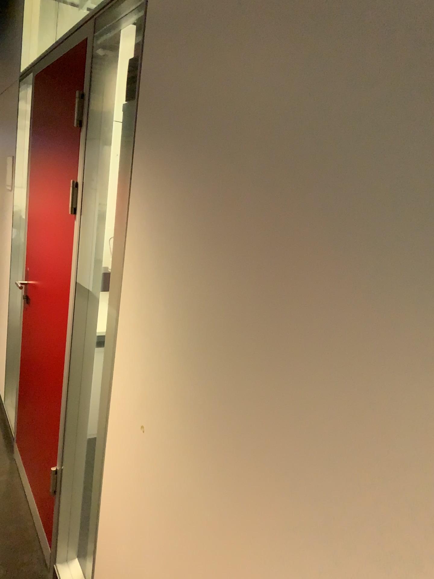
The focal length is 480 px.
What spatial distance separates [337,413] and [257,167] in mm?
403

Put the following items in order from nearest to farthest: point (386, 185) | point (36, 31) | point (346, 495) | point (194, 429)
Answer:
1. point (386, 185)
2. point (346, 495)
3. point (194, 429)
4. point (36, 31)

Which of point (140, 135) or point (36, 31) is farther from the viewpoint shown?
point (36, 31)

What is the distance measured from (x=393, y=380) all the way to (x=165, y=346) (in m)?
0.62

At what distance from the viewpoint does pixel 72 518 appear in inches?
76.0

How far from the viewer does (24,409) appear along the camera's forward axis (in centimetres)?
237

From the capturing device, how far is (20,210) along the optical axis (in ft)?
10.2

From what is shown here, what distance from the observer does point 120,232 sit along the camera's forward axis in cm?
165

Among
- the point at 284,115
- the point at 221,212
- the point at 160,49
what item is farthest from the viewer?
the point at 160,49

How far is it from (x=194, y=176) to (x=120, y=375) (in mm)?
640

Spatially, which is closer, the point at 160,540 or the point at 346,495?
the point at 346,495

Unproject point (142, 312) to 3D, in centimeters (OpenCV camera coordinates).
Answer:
(-18, 7, 119)

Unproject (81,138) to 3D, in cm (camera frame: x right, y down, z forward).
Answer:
(-47, -51, 168)

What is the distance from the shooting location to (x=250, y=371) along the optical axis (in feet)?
2.60

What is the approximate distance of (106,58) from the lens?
1.64 meters

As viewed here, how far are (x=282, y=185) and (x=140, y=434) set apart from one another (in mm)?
762

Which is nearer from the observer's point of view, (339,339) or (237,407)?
(339,339)

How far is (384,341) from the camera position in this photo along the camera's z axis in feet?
1.84

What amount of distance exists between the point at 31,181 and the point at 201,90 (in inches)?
61.4

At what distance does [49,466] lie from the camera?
2143mm

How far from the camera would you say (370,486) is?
1.88 feet

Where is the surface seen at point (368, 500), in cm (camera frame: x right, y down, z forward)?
(18, 26, 58)

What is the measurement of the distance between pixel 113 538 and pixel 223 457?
0.72 metres
